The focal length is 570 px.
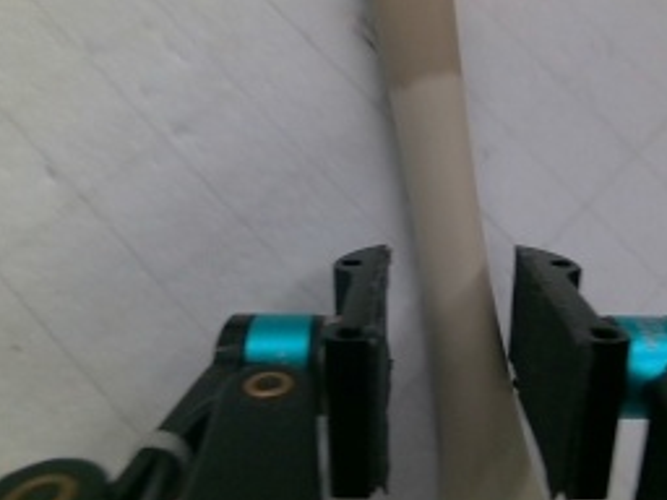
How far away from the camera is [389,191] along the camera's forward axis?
12.1cm

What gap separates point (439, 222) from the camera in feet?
0.319

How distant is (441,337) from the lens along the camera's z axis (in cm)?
9.4

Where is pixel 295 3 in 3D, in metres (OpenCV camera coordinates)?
(-0.008, -0.056, 0.133)

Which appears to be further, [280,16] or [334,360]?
[280,16]

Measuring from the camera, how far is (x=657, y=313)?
0.382ft

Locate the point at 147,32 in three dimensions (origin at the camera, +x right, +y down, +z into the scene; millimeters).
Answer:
(-40, -47, 128)

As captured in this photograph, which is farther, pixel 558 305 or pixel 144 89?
pixel 144 89

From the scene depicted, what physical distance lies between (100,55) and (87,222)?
37mm

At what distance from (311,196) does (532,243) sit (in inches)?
1.92

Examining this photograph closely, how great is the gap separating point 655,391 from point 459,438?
1.29 inches

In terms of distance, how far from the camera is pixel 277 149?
0.122m

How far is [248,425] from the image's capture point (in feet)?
0.199

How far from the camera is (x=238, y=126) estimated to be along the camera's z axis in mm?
123

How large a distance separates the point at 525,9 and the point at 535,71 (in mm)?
18

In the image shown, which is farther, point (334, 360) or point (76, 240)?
point (76, 240)

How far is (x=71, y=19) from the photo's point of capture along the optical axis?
128 millimetres

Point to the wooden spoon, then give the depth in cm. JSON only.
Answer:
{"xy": [444, 217], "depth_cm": 9.7}
